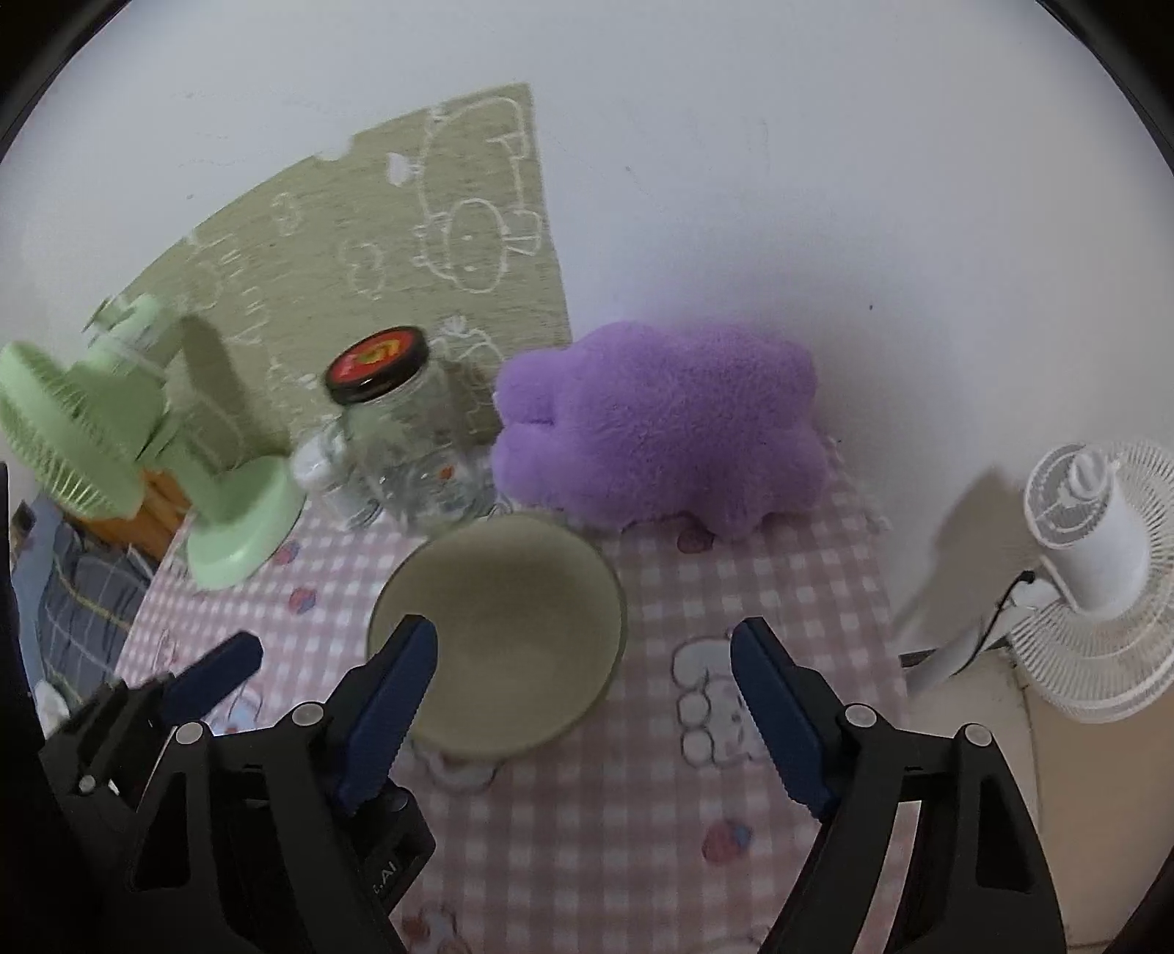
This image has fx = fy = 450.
**Is the purple plush toy seen at column 642, row 422 small enough across to fit a 6 centimetres opening? Reply YES or NO.**
NO

**Depth reading at the purple plush toy seen at column 642, row 422?**
about 25.7 centimetres

**What's the spatial distance between the purple plush toy seen at column 642, row 422 and the bowl seen at column 523, row 604?**
about 12.2 centimetres

